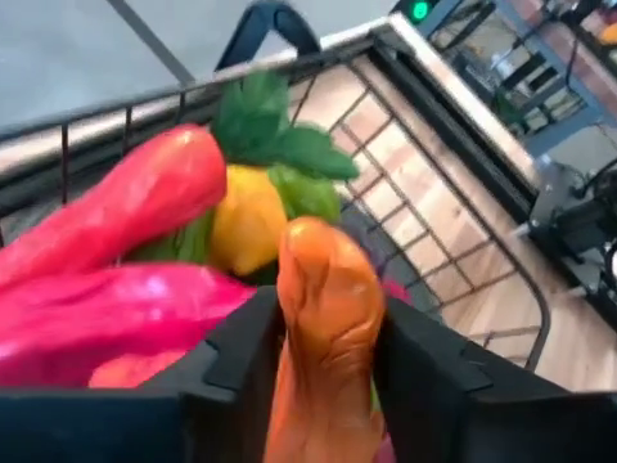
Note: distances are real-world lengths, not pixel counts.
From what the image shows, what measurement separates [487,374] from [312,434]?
50 mm

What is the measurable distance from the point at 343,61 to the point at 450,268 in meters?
0.274

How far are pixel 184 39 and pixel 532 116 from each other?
2.143 m

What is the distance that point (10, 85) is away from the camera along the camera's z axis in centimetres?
114.1

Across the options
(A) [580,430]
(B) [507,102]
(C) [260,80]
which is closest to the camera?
(A) [580,430]

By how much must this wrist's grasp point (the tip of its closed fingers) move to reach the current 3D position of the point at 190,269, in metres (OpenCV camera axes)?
(-0.045, -0.007, 0.030)

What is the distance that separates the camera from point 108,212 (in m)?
0.169

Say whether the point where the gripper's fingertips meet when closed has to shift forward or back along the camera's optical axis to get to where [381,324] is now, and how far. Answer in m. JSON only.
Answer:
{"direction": "back", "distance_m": 0.020}

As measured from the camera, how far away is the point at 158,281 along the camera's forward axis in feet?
0.446

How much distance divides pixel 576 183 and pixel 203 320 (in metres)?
0.663

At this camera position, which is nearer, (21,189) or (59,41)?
(21,189)

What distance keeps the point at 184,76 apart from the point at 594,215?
1.395 metres

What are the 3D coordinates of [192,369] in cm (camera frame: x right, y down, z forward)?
(-1.8, 2.1, 6.2)

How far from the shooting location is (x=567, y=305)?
20.85 inches

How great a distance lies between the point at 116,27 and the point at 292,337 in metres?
1.696

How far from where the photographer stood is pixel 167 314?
12.9cm

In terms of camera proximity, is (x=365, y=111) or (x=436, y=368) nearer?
(x=436, y=368)

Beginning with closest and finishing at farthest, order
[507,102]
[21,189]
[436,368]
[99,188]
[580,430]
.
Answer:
[580,430] < [436,368] < [99,188] < [21,189] < [507,102]

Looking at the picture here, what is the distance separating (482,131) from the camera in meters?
0.590

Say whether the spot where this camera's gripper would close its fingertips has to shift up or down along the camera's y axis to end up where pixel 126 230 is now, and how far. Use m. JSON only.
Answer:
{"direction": "up", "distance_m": 0.020}

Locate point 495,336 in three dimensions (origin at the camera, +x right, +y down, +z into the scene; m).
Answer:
(0.182, 0.102, 0.411)

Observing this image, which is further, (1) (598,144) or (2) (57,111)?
(1) (598,144)

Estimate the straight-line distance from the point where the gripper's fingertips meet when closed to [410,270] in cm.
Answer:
30.8

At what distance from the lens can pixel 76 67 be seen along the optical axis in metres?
1.287

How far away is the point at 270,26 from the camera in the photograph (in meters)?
0.434

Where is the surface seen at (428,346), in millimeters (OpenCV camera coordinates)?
(21, 20, 73)

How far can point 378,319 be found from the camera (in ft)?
0.292
